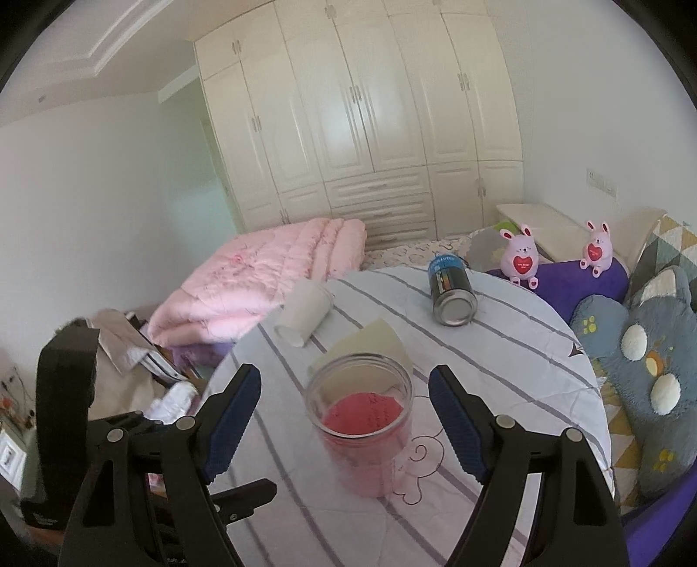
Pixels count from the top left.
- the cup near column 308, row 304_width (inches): 2.5
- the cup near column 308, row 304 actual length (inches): 4.1
